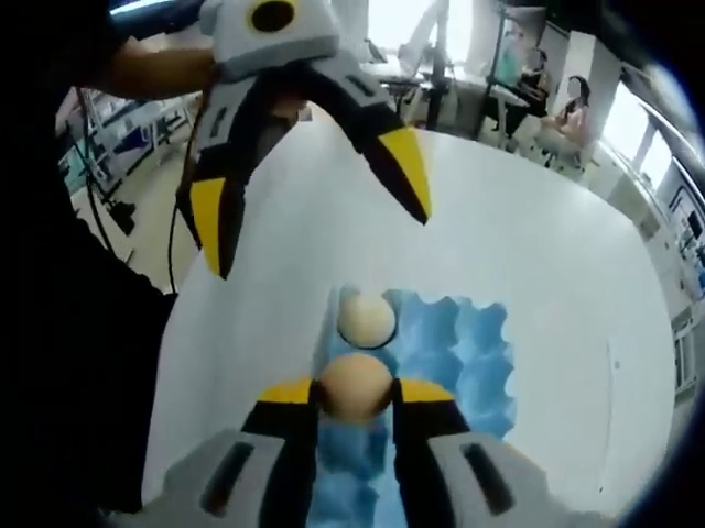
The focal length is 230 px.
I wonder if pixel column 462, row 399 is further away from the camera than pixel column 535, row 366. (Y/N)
N
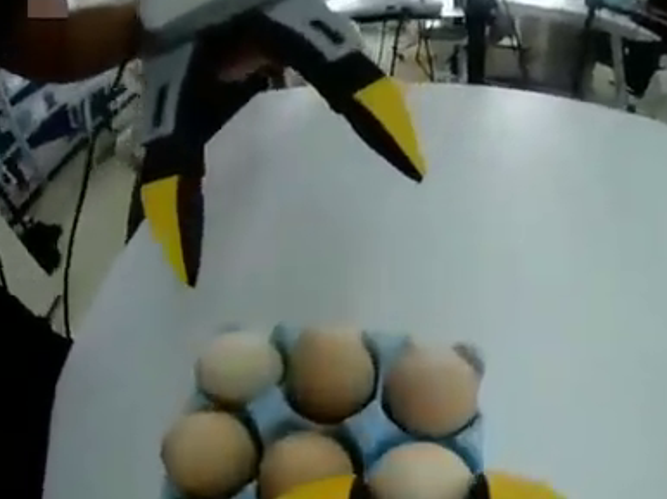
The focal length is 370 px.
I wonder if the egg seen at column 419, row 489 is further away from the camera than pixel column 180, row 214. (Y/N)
N
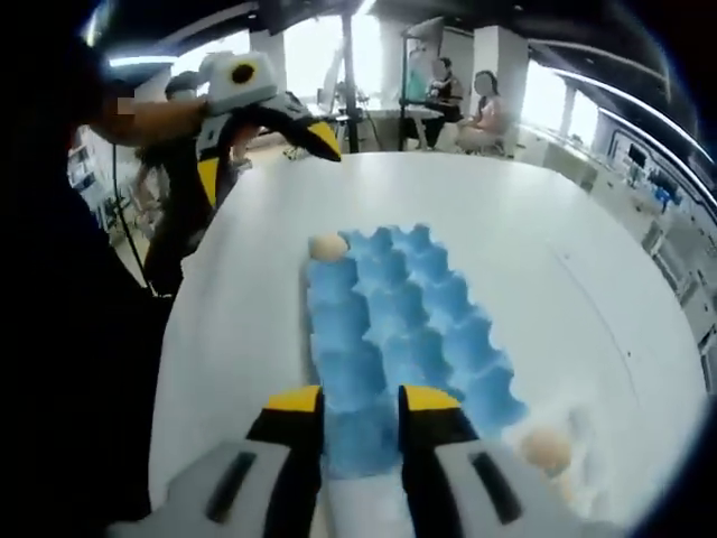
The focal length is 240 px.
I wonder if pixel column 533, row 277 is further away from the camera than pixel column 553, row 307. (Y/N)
Y
